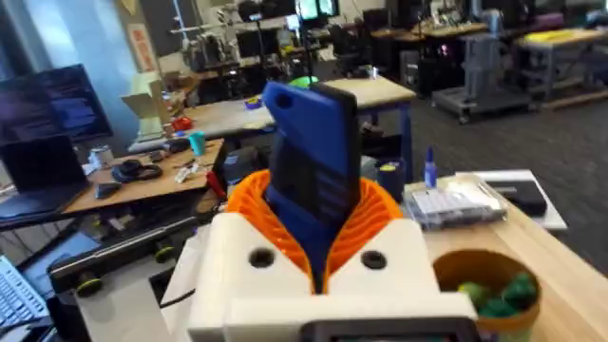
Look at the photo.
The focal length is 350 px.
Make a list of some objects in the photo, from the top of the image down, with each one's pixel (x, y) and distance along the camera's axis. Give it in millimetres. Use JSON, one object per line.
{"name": "black monitor", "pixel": [373, 18], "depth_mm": 6043}
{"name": "black monitor", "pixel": [248, 41], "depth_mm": 4970}
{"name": "black monitor", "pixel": [60, 101], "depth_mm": 1664}
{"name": "black monitor", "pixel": [48, 162], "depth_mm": 1626}
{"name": "black headphones", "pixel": [131, 170], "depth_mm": 1630}
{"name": "black laptop", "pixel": [47, 174], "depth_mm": 1644}
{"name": "brown bowl", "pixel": [492, 270], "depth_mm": 516}
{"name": "white keyboard", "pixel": [20, 303], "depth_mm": 735}

